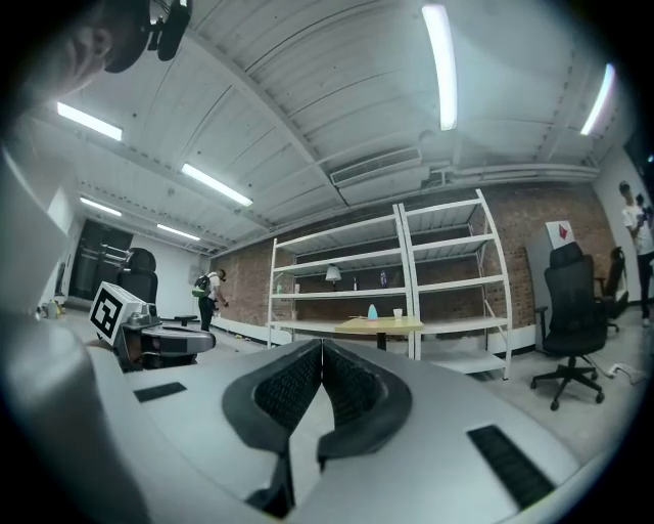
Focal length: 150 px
- Distance (pixel (391,284), the table located at (379,326)): 1.29 meters
- the table located at (379,326)/pixel (437,280) closer to camera: the table located at (379,326)
- closer: pixel (218,222) or pixel (391,284): pixel (391,284)
- pixel (322,207) camera range: 3.15 meters
- pixel (221,194) range from camera: 2.59 meters
- pixel (461,257) range from camera: 1.67 meters
